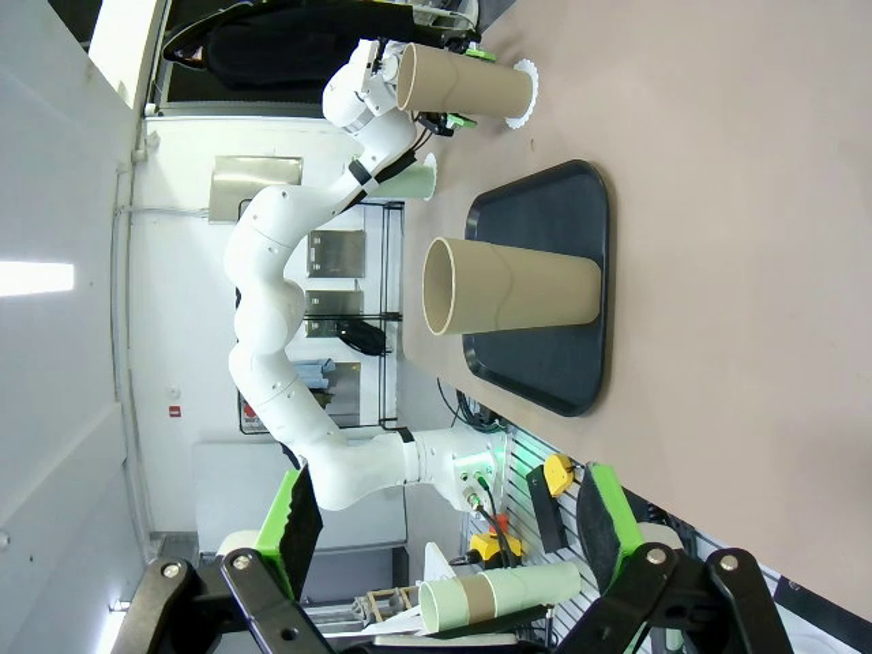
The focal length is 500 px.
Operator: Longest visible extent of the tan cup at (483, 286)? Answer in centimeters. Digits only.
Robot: 17
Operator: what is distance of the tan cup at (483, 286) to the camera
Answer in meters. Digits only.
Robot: 0.40
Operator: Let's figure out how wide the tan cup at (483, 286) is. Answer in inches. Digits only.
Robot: 3
